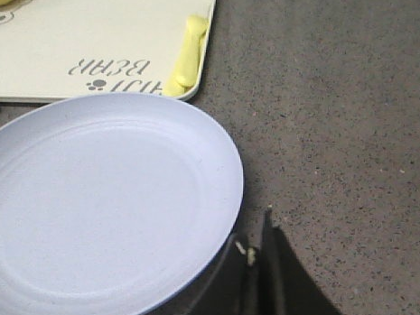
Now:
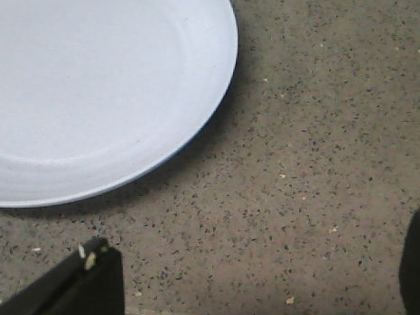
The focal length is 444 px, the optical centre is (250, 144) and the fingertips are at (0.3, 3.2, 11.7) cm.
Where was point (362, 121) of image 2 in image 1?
[358, 236]
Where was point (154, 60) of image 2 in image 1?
[175, 197]
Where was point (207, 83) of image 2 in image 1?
[220, 213]
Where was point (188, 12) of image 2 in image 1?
[201, 155]
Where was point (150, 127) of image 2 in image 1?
[172, 256]
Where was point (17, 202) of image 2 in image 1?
out of view
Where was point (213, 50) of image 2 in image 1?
[224, 185]
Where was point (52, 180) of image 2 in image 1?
[89, 312]
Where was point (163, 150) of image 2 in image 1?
[184, 276]
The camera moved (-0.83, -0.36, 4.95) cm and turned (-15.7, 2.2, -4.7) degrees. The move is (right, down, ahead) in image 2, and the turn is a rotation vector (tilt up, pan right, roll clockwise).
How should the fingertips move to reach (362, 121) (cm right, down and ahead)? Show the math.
In image 1: (358, 236)
Lens distortion: small
Corrected for the turn = (358, 236) rotated by (15.7, -2.2, 4.7) degrees = (335, 120)
Parallax in x = 335 - 362 = -27 px
Pixels from centre = 335 - 250 = 85 px
Depth = (focal length * move right - pixels from centre * move ahead) / parallax = (444 * (-0.83) - 85 * 4.95) / (-27) = (-368.52 - 420.75) / (-27) = -789.27 / (-27) = 29.2 cm
Right of the camera = (x - centre x) * depth / focal length = (362 - 250) * 29.2 / 444 = 7.4 cm
Down from the camera = (y - centre y) * depth / focal length = (121 - 144) * 29.2 / 444 = -1.5 cm
From the fingertips = (right, down, depth) - fingertips = (7.4, -1.5, 29.2) - (0.3, 3.2, 11.7) = (7.1, -4.7, 17.5) cm
Between the fingers? no
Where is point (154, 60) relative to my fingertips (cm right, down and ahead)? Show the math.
In image 1: (175, 197)
Lens distortion: small
Corrected for the turn = (175, 197) rotated by (15.7, -2.2, 4.7) degrees = (158, 67)
Parallax in y = 67 - 60 = 7 px, too small to triangulate
Depth ~ 30.6 cm
Right of the camera = (x - centre x) * depth / focal length = (154 - 250) * 30.6 / 444 = -6.6 cm
Down from the camera = (y - centre y) * depth / focal length = (60 - 144) * 30.6 / 444 = -5.8 cm
From the fingertips = (right, down, depth) - fingertips = (-6.6, -5.8, 30.6) - (0.3, 3.2, 11.7) = (-6.9, -9.0, 18.9) cm
Between the fingers? no
